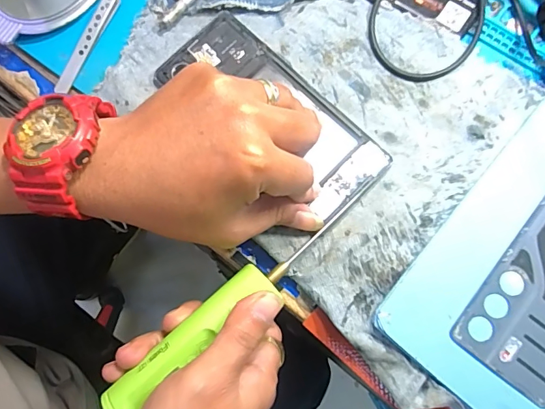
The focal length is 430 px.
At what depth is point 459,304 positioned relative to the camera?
0.921 ft

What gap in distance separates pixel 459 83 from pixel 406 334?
0.177 m

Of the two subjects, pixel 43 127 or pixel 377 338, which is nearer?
pixel 43 127

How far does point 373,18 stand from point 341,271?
184mm

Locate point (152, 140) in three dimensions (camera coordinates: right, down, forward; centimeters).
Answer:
(-6.3, -3.4, 22.3)

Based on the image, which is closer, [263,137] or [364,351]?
[263,137]

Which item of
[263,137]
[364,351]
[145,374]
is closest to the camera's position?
[263,137]

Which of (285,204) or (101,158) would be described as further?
(285,204)

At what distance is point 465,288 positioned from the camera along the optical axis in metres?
0.283

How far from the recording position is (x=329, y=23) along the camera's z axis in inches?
12.67

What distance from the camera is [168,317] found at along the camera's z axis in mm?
261

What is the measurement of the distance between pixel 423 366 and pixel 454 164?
0.134 metres

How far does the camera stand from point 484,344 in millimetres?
277

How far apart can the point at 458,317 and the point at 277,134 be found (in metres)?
0.163

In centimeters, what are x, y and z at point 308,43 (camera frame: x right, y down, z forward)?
(2.5, -11.6, 31.8)

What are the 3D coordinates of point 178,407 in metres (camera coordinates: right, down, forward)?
(-0.047, 0.101, 0.209)

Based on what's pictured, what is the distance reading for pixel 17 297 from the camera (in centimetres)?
52.3

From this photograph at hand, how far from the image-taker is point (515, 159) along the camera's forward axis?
0.303 m

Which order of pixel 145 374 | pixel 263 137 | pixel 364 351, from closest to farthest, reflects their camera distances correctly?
pixel 263 137, pixel 145 374, pixel 364 351

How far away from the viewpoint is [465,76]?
0.316m

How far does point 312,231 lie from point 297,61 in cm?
12.4

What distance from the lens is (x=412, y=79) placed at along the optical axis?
0.316 metres

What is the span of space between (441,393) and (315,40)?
9.86 inches
